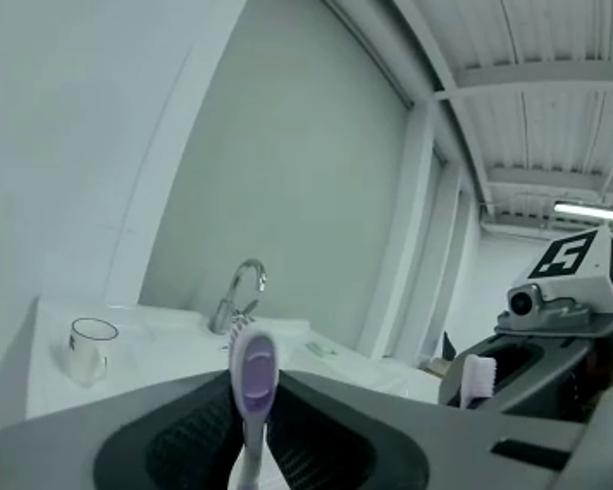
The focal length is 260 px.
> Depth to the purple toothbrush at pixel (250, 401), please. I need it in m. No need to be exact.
0.1 m
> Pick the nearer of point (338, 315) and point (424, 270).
point (338, 315)
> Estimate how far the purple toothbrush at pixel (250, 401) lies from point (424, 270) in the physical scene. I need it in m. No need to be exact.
2.8 m
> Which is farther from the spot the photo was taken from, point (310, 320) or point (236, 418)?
point (310, 320)
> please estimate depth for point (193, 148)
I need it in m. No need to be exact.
0.8 m
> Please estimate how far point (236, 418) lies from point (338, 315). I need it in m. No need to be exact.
1.6 m
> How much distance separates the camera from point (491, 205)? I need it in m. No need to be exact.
4.0 m
